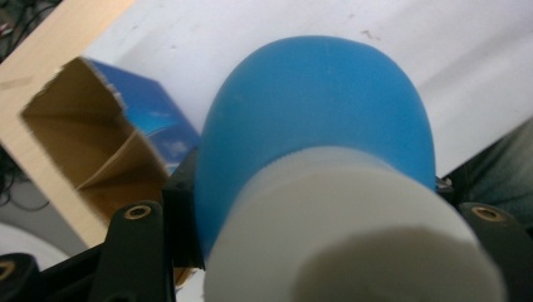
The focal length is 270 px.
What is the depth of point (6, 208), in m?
1.318
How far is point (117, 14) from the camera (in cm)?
42.6
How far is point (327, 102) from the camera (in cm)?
8.1
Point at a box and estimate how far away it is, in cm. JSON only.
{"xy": [113, 132], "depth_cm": 42.1}
